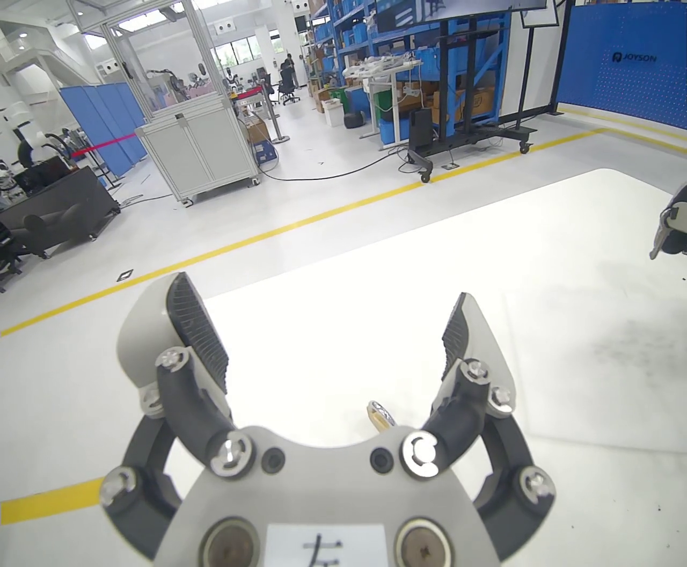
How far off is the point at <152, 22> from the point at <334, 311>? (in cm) 350.0
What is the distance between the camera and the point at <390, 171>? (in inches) 92.6
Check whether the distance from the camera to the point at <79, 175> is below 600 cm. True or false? True
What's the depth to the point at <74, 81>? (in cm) 497.3
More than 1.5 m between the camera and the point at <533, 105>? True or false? True
